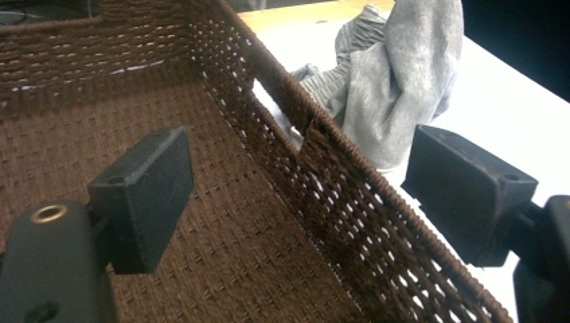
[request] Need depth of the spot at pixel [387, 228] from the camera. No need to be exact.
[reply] about 0.17 m
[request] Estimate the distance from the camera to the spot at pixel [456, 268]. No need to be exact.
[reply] about 0.14 m
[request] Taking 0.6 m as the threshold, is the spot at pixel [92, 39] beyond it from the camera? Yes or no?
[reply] no
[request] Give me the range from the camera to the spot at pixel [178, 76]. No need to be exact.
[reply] about 0.34 m
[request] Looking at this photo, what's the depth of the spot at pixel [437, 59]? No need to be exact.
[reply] about 0.23 m
